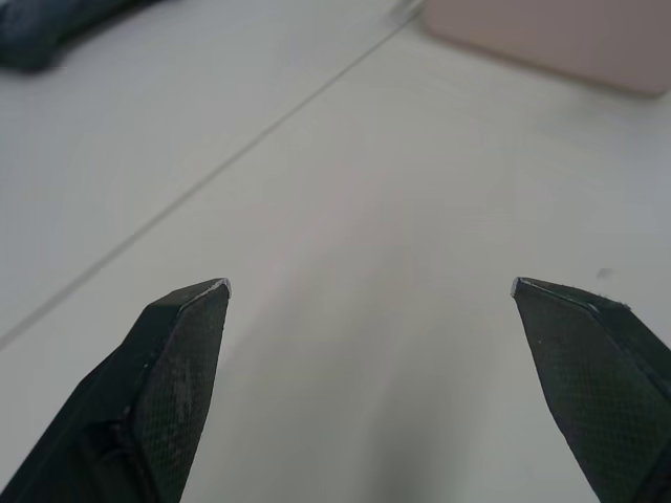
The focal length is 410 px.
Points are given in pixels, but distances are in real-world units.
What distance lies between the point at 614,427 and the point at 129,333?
8.1cm

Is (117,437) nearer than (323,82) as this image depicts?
Yes

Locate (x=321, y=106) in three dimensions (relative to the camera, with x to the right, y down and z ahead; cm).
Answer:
(-1.5, -12.8, 36.5)

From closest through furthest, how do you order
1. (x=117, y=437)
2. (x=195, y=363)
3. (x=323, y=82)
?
(x=117, y=437) < (x=195, y=363) < (x=323, y=82)

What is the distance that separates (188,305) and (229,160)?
0.237 m

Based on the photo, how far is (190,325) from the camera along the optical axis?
0.244 ft

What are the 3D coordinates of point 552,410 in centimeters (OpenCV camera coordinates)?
(4.4, 3.3, 8.5)

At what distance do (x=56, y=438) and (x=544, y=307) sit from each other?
88mm

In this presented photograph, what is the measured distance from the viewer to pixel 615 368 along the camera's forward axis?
2.59 inches

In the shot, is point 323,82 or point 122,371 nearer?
point 122,371

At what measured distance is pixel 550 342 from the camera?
0.085 meters

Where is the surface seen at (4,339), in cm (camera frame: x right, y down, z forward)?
(-17.5, 4.6, 21.2)

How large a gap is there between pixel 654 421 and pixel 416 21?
1.456 ft

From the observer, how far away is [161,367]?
0.206ft

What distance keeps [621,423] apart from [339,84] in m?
0.377

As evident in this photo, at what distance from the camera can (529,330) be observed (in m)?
0.094

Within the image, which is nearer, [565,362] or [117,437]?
[117,437]

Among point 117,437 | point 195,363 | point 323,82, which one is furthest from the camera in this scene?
point 323,82

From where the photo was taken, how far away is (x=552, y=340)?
0.084 meters

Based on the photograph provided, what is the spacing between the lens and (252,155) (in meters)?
0.309

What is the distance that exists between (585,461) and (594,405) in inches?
0.44

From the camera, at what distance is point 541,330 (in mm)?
88

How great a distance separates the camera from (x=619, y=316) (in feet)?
0.232
